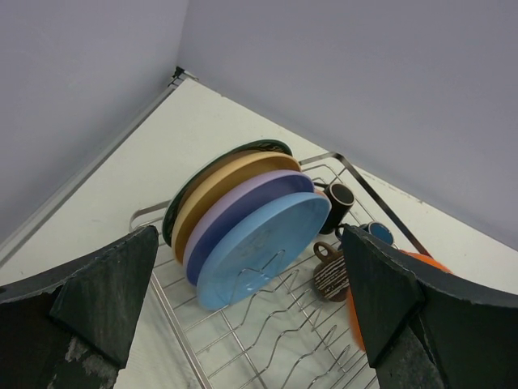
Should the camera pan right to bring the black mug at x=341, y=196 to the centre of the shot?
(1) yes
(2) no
(1) yes
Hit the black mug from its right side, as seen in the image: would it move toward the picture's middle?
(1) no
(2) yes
(2) yes
